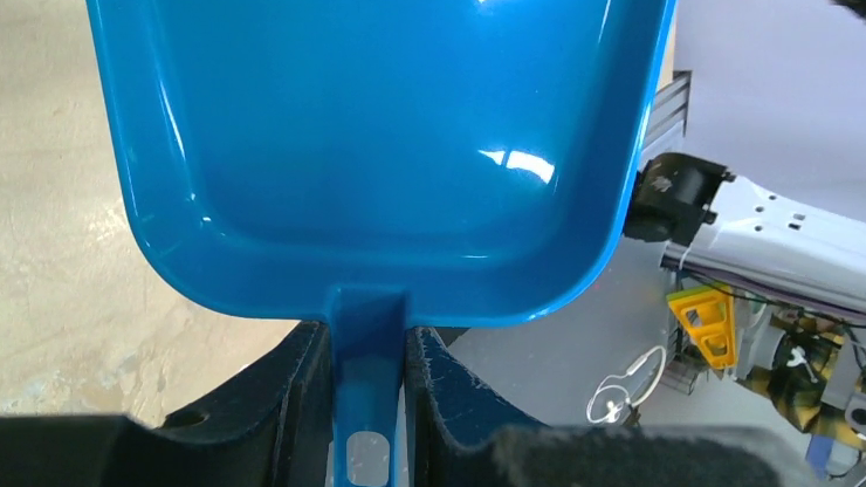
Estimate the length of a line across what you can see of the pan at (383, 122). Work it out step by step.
Actual span ~ 11.5 cm
Edges: (131, 227), (620, 227)
Apparent span = 620 - 131 = 489 px
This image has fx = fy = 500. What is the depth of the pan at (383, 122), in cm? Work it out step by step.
Distance from the camera = focal length * actual span / apparent span = 500 * 11.5 / 489 = 11.8 cm
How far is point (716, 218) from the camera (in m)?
0.47
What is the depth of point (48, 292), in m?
0.27
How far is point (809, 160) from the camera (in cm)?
66.6
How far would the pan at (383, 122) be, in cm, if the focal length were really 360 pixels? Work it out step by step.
Distance from the camera = focal length * actual span / apparent span = 360 * 11.5 / 489 = 8.5 cm
